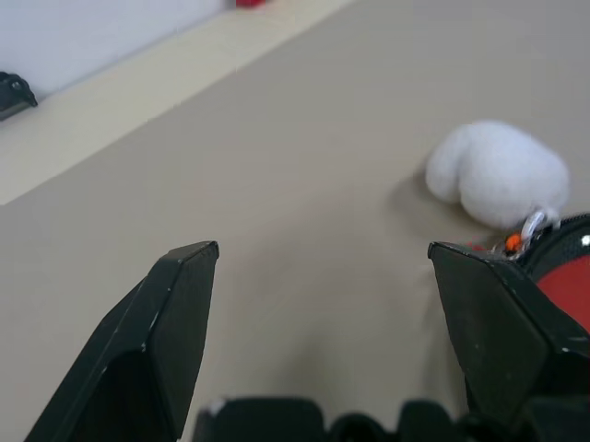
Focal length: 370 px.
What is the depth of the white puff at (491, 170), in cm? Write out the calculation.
True size ≈ 6.2 cm
Opposite edges: (443, 143), (561, 209)
Apparent size = √((561 - 443)² + (209 - 143)²) = 135 px
Distance = focal length · true size / apparent size = 370 · 6.2 / 135 = 17.0 cm
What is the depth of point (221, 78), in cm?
40.3
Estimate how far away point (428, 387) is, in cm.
14.3
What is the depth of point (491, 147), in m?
0.169
